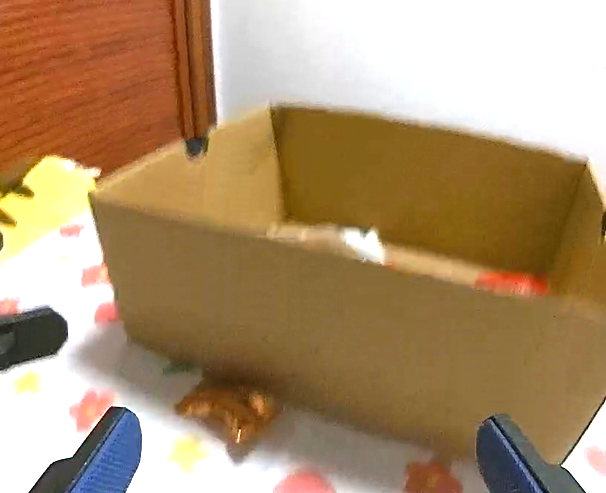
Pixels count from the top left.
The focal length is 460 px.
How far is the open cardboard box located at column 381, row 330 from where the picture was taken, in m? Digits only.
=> 0.202
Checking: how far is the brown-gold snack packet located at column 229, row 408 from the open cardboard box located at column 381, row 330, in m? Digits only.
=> 0.101
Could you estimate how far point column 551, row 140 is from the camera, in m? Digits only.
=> 1.779
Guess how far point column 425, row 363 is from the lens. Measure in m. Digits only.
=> 0.201
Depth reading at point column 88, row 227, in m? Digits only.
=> 0.480
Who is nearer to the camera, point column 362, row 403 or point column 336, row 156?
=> point column 362, row 403
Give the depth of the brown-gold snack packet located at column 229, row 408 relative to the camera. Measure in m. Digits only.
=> 0.242
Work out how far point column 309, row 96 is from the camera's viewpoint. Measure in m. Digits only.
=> 2.148
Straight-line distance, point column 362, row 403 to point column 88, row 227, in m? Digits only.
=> 0.386
